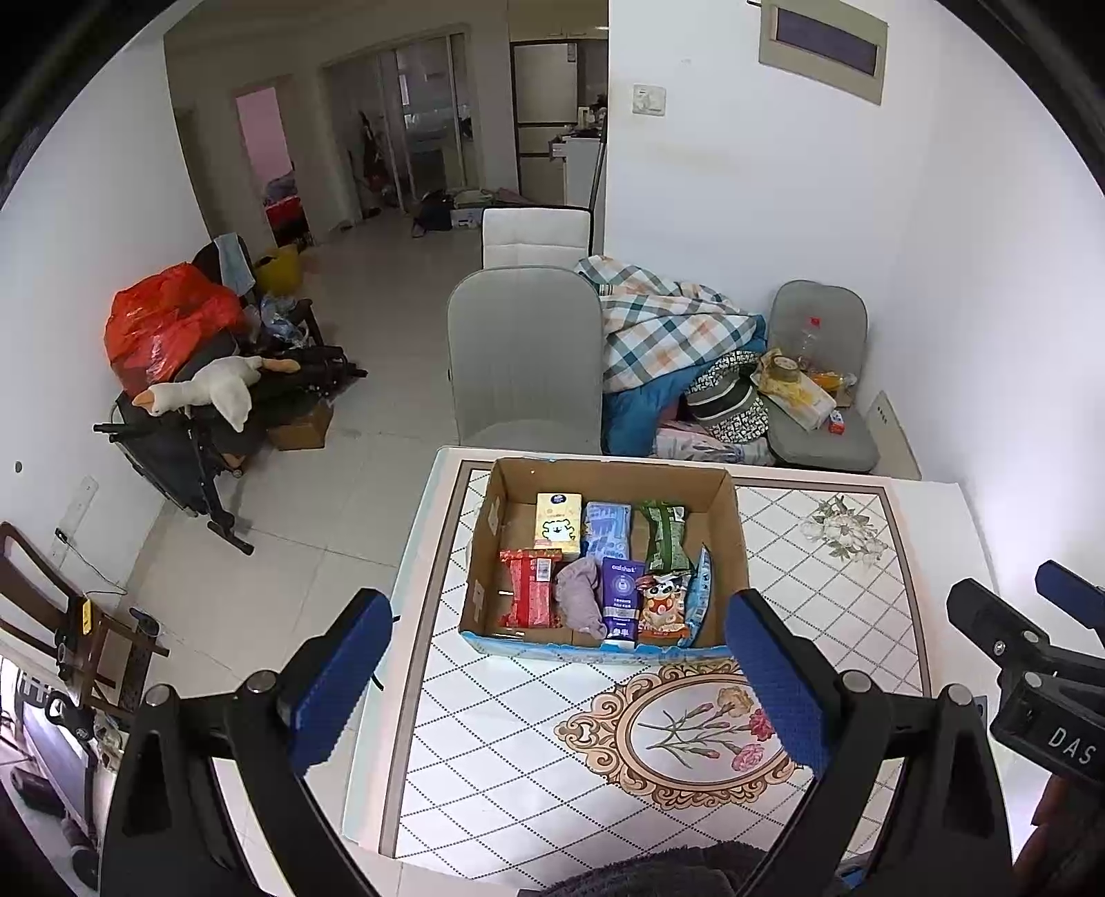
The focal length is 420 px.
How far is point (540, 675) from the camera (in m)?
0.496
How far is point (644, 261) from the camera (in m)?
1.158
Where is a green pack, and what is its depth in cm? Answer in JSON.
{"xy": [664, 536], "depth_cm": 55.4}
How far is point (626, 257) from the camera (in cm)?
116.1
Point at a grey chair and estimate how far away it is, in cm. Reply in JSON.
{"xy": [524, 359], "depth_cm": 100.5}
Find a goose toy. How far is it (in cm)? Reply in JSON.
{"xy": [200, 398], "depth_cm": 110.1}
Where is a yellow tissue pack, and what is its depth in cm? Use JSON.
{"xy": [558, 526], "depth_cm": 56.8}
